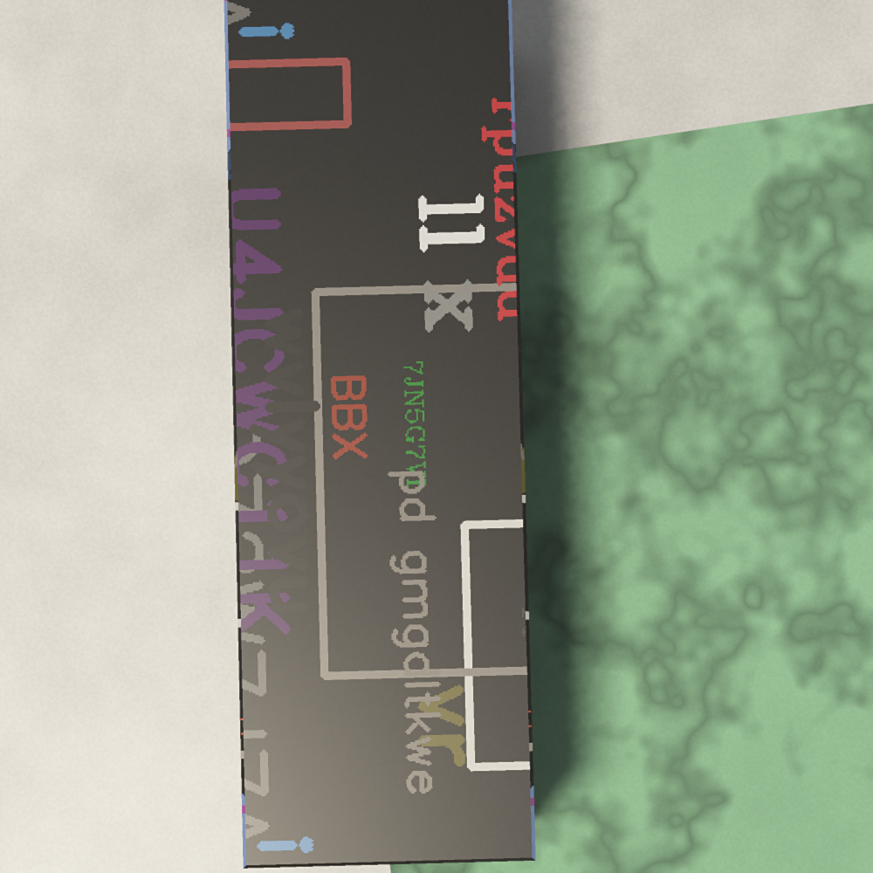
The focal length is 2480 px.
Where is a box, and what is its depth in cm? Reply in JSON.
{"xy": [378, 433], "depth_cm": 55.4}
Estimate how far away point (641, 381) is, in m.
0.627
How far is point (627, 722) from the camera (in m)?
0.623
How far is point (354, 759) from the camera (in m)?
0.551
